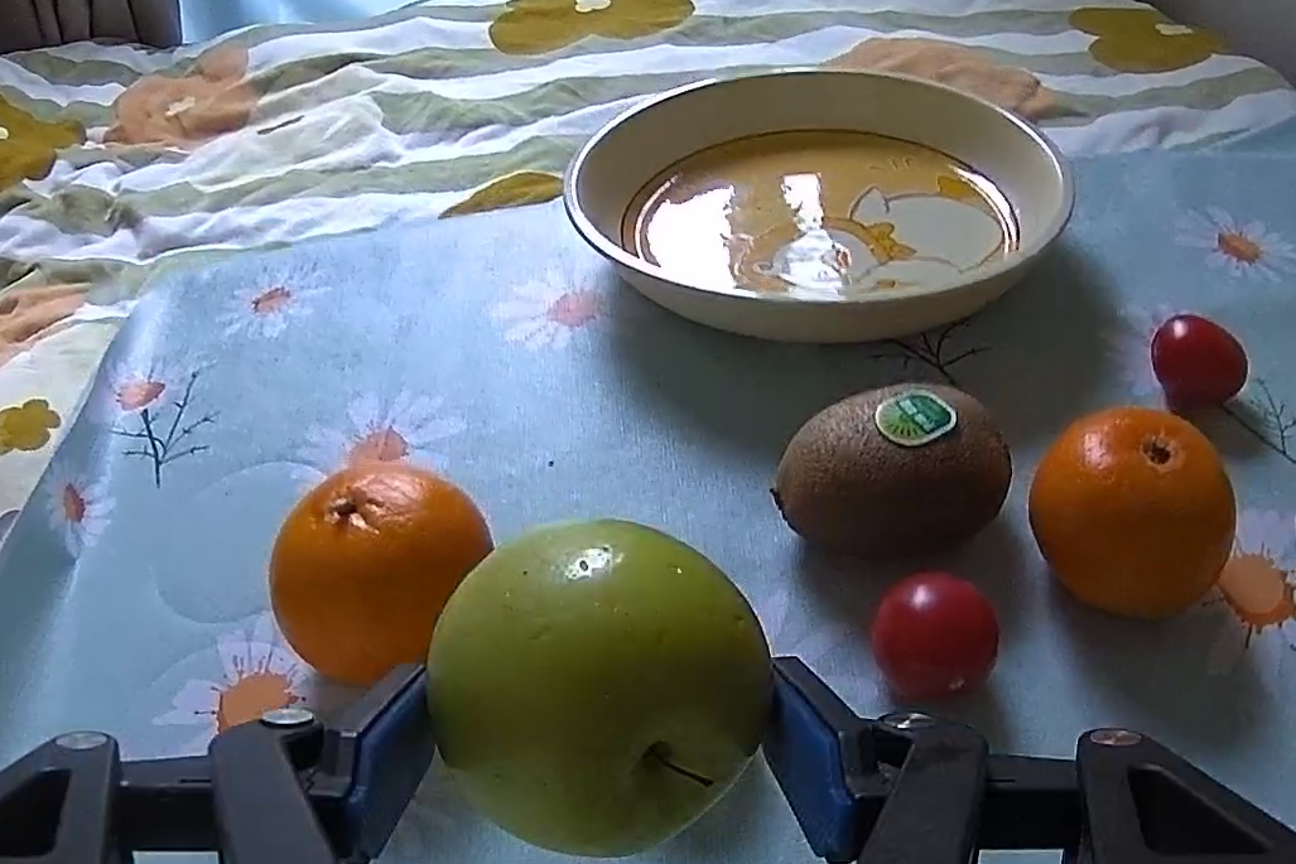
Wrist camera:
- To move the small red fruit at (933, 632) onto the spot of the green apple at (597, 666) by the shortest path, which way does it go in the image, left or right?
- left
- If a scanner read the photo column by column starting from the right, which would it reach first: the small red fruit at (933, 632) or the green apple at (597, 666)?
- the small red fruit
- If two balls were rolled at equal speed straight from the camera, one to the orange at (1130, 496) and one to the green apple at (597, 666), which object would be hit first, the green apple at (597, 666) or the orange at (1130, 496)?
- the green apple
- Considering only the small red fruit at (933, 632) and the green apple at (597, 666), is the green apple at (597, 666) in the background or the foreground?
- the foreground
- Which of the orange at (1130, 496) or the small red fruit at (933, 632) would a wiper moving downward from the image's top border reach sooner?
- the orange
